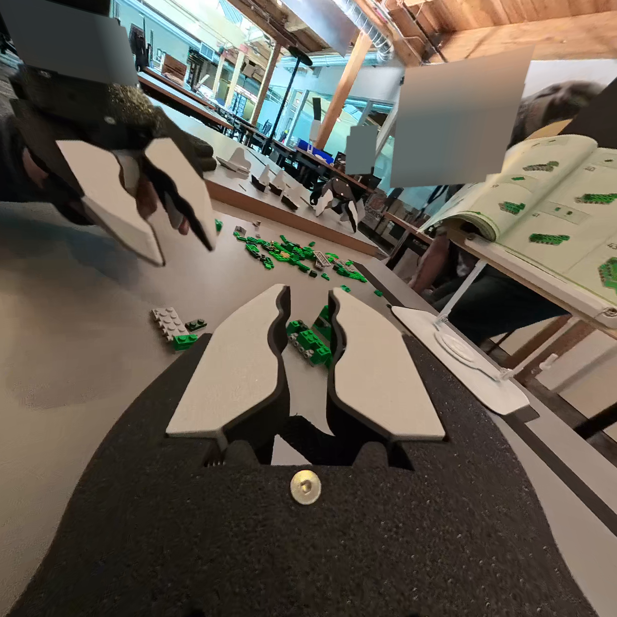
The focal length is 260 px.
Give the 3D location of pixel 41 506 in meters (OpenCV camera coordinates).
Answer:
(-0.104, 0.078, 0.101)

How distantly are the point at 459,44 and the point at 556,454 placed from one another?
20.328 feet

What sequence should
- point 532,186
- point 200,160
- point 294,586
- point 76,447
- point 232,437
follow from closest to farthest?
point 294,586, point 232,437, point 76,447, point 532,186, point 200,160

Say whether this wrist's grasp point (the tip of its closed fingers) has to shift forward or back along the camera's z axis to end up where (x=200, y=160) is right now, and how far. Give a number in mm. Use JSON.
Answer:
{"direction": "forward", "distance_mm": 374}

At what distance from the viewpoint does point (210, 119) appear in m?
2.417

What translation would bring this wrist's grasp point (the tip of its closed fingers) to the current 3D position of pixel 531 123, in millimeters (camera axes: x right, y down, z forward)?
(754, -615, 731)

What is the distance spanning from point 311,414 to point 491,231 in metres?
0.365

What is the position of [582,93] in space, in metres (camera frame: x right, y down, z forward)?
(0.862, -0.674, 0.813)

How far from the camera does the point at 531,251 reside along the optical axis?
36.1cm

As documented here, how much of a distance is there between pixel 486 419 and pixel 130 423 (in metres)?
0.089

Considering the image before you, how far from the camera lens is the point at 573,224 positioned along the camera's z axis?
0.343 meters

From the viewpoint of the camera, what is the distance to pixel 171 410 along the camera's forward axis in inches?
2.65

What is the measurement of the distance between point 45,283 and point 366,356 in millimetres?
229

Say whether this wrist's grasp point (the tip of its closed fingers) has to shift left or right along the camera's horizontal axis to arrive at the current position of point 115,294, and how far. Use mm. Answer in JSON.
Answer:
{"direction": "left", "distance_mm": 152}

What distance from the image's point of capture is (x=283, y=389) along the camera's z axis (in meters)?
0.075

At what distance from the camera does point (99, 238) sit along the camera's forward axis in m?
0.250

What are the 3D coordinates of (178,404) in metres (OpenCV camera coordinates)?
(-0.035, 0.025, 0.069)

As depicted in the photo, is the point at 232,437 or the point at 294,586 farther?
the point at 232,437

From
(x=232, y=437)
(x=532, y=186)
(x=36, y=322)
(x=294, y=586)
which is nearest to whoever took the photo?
(x=294, y=586)

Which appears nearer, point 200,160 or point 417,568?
point 417,568

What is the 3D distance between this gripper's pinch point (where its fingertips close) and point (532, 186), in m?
0.404

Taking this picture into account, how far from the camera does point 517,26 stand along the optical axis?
3.474m

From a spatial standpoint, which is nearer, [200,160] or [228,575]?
[228,575]

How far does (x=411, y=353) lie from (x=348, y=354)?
2.1 centimetres

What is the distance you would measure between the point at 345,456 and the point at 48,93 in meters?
0.304

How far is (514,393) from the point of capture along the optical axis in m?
0.415

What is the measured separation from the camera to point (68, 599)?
37 mm
